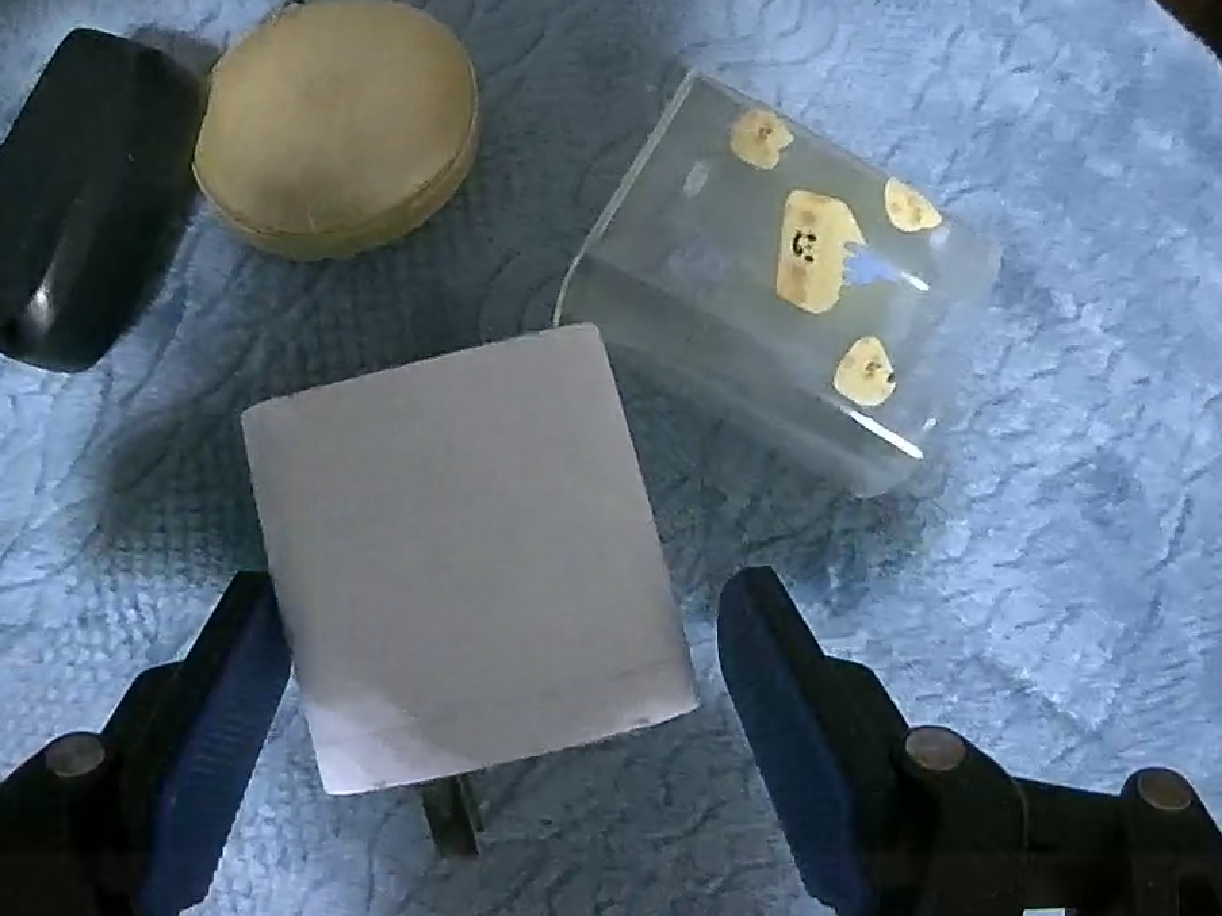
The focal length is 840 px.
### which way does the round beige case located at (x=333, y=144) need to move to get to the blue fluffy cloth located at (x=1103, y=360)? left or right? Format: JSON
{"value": "right"}

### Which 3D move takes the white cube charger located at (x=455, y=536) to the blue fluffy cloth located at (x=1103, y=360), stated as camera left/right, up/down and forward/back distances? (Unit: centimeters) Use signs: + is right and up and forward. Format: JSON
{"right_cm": 12.5, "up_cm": 2.3, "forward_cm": 3.1}

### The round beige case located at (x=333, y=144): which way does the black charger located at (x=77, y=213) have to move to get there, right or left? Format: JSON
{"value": "right"}

